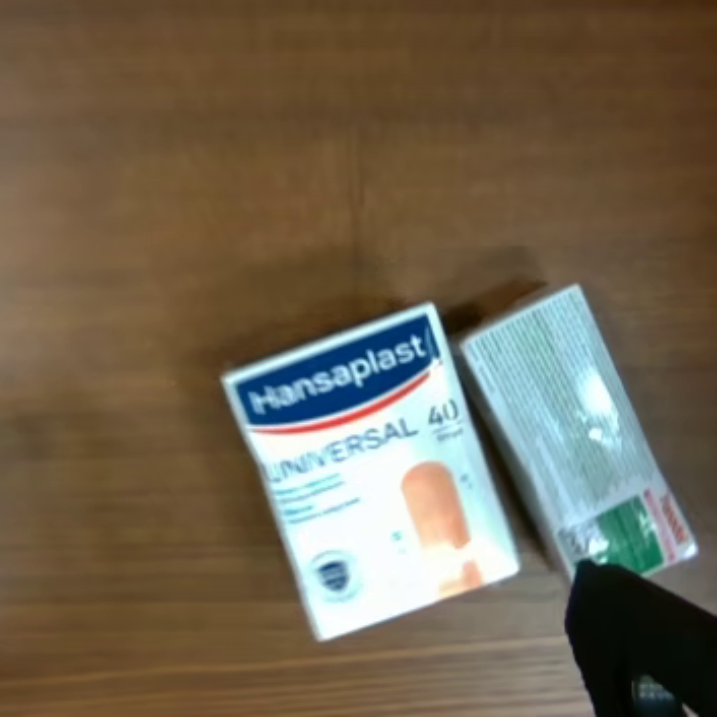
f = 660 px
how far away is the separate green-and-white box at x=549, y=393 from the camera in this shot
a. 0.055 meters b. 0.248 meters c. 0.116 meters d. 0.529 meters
b.
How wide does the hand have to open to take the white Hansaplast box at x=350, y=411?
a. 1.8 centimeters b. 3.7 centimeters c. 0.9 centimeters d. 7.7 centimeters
d.
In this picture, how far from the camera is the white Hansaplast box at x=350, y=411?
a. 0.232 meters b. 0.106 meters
a.
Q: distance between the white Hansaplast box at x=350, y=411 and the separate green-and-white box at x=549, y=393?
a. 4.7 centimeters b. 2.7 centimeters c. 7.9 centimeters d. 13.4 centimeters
c.
